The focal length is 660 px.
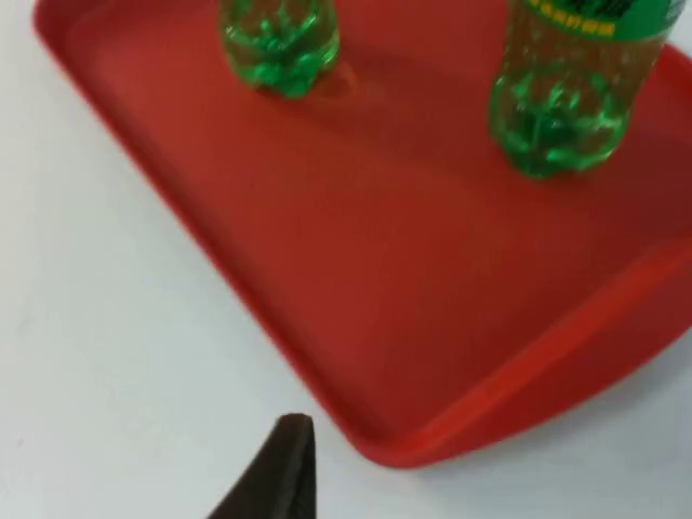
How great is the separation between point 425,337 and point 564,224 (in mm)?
87

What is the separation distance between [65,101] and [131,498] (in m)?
0.227

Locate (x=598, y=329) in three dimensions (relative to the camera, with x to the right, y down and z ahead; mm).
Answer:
(104, 21, 272)

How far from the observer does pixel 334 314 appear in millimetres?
301

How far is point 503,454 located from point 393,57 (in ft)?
0.719

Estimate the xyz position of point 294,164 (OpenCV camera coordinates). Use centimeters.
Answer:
(-2.6, -5.9, 33.9)

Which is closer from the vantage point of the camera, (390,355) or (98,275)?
(390,355)

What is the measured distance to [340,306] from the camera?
30.3 centimetres

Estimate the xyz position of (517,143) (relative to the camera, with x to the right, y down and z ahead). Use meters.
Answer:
(0.082, -0.064, 0.314)

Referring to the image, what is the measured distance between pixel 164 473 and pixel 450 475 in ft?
0.392

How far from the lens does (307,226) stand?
1.059 feet

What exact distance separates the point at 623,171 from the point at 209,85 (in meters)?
0.221

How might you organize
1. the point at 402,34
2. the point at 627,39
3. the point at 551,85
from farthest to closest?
the point at 402,34 > the point at 551,85 > the point at 627,39

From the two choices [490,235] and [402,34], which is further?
[402,34]

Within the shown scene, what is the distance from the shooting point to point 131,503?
0.276m

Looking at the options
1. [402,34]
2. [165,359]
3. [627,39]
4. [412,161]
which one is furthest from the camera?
[402,34]

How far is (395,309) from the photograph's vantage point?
30.0 centimetres

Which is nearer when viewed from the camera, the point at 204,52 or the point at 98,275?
the point at 98,275

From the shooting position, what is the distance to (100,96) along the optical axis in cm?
36.7

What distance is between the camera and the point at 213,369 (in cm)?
29.8

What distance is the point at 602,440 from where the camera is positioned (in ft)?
0.889

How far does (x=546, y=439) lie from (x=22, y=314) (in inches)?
9.72

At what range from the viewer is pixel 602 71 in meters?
0.258
